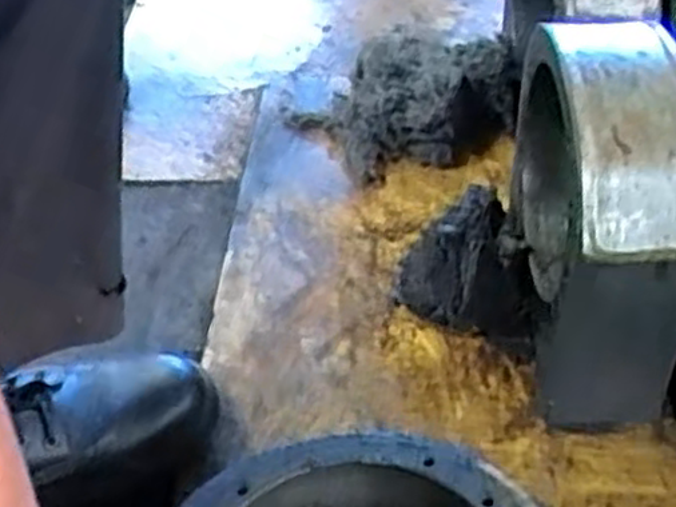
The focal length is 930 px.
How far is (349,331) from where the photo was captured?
762 millimetres

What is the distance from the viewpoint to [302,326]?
0.767m

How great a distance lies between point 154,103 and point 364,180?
0.285m

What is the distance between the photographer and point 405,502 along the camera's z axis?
57.2 centimetres

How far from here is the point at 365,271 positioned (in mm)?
805

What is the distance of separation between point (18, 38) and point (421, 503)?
0.348 meters

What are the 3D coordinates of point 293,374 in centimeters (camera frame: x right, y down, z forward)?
(-3.5, 9.4, 72.9)

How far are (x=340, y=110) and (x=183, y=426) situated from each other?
0.413 meters

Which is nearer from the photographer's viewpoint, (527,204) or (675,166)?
(675,166)

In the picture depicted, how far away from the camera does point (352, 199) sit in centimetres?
87.3

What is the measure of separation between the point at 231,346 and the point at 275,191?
0.192 metres

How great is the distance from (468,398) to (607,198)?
21.6 cm

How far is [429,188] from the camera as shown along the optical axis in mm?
890

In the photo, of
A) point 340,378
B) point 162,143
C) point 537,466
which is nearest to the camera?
point 537,466

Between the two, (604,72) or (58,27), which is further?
(604,72)

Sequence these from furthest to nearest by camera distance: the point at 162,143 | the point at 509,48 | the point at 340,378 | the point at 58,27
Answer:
the point at 162,143, the point at 509,48, the point at 340,378, the point at 58,27

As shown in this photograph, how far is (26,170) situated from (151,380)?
0.220m

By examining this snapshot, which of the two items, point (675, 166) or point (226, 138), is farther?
point (226, 138)

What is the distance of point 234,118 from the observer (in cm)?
98.9

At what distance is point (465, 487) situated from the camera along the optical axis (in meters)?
0.531

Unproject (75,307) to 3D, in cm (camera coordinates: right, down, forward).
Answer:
(-17.1, 3.5, 61.3)

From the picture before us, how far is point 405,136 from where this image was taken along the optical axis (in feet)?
2.924

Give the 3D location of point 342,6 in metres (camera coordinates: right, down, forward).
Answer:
(0.006, -0.317, 1.176)
